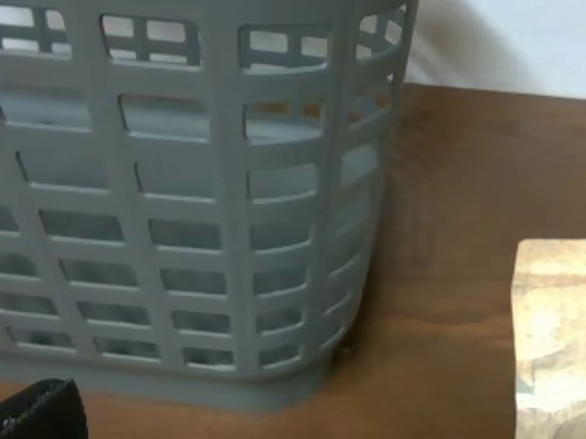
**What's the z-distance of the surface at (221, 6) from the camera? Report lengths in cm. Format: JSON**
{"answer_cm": 15.3}

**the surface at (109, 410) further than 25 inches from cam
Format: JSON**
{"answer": false}

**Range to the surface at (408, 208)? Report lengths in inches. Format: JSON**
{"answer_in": 16.7}

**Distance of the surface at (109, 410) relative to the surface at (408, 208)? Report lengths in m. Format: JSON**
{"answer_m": 0.232}

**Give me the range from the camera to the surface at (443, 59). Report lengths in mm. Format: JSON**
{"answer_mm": 584}

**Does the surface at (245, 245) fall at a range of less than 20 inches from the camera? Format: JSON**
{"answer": true}

